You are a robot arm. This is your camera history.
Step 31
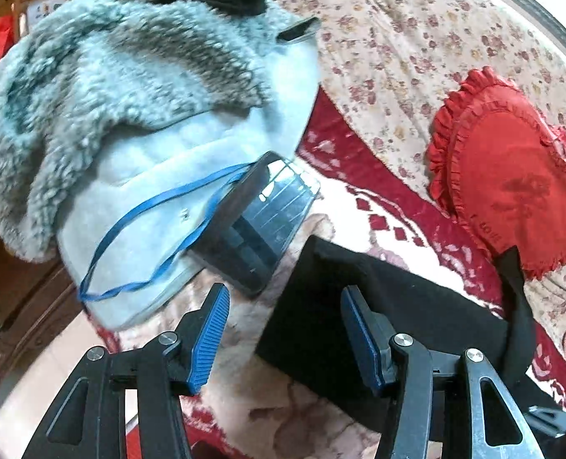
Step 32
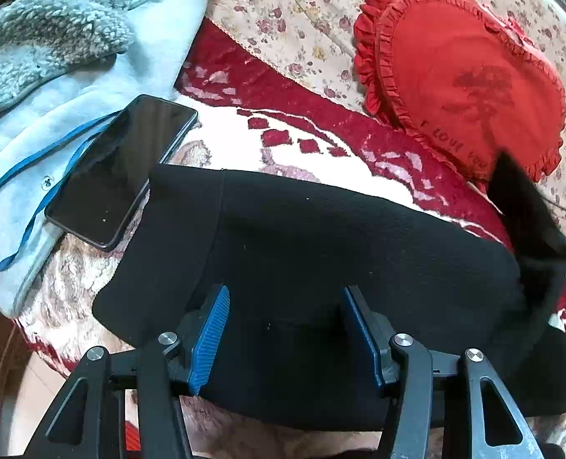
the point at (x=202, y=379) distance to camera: 6.9cm.
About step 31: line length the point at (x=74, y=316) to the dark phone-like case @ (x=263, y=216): 58.1cm.
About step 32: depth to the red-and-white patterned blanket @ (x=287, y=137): 23.3cm.
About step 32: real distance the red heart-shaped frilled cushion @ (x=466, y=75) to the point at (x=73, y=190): 46.5cm.
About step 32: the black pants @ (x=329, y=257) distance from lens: 13.5cm.
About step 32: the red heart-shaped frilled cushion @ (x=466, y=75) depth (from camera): 23.7cm.
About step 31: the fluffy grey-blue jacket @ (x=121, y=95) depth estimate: 13.6cm.
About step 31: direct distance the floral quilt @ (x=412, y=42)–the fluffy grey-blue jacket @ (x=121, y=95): 60.1cm.
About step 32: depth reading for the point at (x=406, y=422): 4.1cm.
